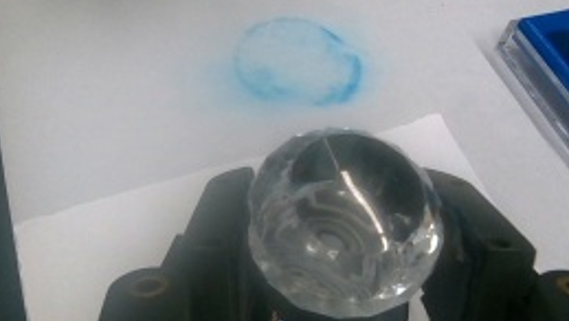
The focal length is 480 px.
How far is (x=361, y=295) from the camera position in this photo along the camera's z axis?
0.072 m

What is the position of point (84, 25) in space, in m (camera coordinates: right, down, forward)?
(-0.076, -0.051, 0.187)

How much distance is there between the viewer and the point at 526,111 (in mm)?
183

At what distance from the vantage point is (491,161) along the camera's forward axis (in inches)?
6.63

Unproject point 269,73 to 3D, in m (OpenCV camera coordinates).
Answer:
(-0.006, -0.032, 0.181)

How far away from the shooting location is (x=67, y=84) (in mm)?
170

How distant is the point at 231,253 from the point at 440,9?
6.88 inches

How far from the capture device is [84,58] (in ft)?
0.583

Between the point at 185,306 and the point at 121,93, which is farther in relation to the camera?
the point at 121,93

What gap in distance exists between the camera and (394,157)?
0.080 m

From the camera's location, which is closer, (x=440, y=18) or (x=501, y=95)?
(x=501, y=95)

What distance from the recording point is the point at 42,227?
0.462 ft

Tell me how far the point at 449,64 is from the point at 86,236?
5.81 inches

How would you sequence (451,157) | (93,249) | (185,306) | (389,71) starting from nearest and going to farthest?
(185,306), (93,249), (451,157), (389,71)

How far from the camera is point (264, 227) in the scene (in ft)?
0.251

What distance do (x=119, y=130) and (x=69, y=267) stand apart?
1.91 inches

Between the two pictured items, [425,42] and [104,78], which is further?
[425,42]

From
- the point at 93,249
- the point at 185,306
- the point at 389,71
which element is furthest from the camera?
the point at 389,71

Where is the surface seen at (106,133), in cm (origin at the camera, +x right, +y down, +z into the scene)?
(-5.9, -0.9, 16.1)

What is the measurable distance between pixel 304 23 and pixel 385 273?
145 mm

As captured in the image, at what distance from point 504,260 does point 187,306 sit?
0.047 m

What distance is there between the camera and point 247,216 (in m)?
0.081

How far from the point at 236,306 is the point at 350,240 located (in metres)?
0.021
